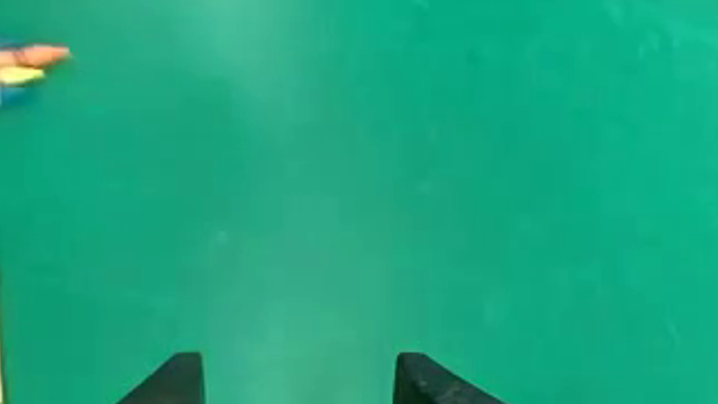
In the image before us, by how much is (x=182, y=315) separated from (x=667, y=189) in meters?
0.179

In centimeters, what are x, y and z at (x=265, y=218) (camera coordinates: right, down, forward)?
(-3.7, 0.7, 28.3)

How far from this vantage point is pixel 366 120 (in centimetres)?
29.4

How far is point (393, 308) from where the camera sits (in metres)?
0.267

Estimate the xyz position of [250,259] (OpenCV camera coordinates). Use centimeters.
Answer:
(-4.2, 2.2, 27.8)

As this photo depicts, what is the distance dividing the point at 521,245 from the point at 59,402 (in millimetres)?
183

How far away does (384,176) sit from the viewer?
0.285 metres

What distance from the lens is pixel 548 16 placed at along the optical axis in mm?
302

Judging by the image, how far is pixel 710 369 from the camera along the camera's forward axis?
0.825 ft

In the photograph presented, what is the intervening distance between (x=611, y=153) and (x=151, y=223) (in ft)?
0.571

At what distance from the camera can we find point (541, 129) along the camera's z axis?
0.938ft

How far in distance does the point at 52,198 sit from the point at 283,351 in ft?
0.394

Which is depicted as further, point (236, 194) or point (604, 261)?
point (236, 194)

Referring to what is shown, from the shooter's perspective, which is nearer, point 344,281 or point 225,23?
point 344,281

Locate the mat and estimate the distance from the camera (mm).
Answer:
(295, 400), 257 mm

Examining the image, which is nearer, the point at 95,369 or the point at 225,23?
the point at 95,369

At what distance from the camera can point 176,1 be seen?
1.059 feet

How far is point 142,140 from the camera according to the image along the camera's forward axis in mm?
300
